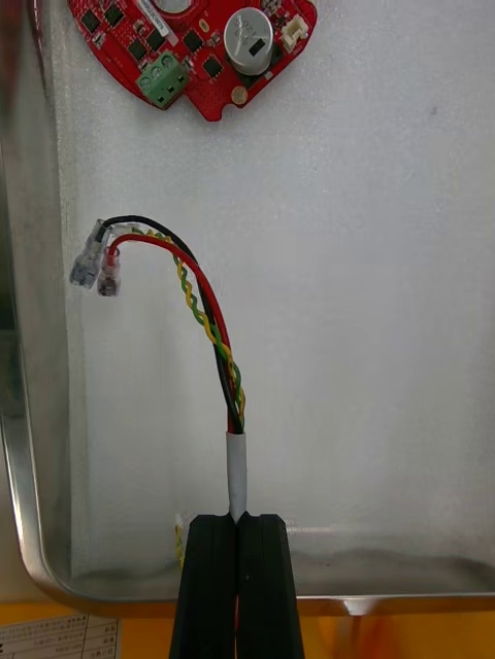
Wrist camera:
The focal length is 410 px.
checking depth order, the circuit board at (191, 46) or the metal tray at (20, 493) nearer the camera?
circuit board
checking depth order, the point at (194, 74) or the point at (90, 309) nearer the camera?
point at (194, 74)
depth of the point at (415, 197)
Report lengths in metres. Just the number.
0.168
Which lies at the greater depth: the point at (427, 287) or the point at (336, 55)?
point at (427, 287)
